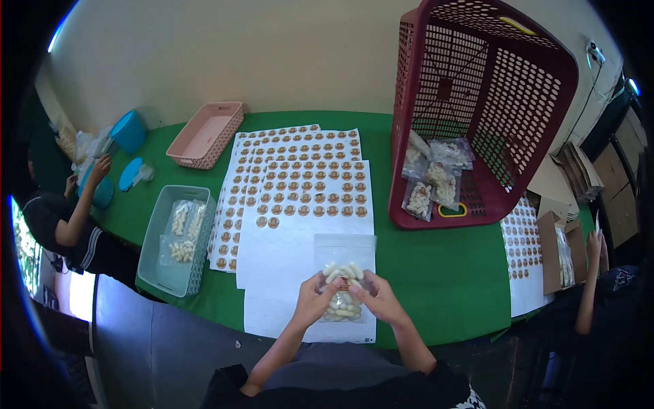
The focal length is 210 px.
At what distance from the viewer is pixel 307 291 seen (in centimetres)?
31.7

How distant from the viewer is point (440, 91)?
516 mm

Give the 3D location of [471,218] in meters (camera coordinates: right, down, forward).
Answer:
(0.417, 0.060, 0.528)

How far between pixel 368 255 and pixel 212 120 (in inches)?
33.54

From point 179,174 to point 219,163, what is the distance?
20.9 cm

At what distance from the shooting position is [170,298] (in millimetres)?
416

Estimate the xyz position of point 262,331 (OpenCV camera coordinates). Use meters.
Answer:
(-0.169, 0.321, 0.410)

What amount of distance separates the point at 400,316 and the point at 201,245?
1.671 feet

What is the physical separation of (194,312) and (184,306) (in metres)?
0.04

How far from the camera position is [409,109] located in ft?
0.97

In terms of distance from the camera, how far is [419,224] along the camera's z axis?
21.16 inches

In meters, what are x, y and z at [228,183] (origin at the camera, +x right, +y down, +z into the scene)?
(-0.335, -0.047, 0.613)

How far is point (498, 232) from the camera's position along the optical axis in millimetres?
502

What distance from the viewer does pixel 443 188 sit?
56.0 centimetres

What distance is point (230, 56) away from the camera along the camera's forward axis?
1.49m

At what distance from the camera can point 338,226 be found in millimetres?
543
